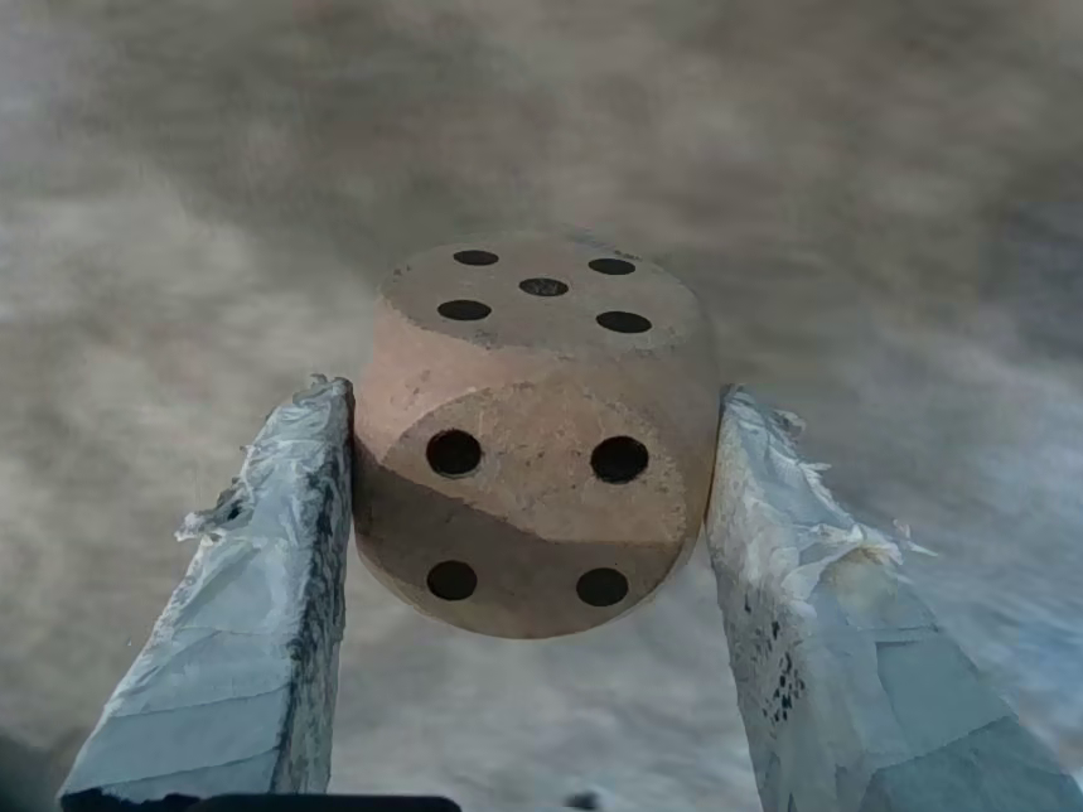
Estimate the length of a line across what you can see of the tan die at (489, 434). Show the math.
Real size ≈ 5.7 cm
Opposite edges: (355, 425), (712, 450)
Size in pixels = √((712 − 355)² + (450 − 425)²) = 358 px
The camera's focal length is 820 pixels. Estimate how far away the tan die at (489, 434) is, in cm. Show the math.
Depth = focal length × real size / size in pixels = 820 × 5.7 / 358 = 13.1 cm
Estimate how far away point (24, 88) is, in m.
0.24
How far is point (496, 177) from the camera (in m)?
0.21
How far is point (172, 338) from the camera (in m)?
0.27
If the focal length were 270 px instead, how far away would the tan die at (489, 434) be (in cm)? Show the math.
Depth = focal length × real size / size in pixels = 270 × 5.7 / 358 = 4.3 cm
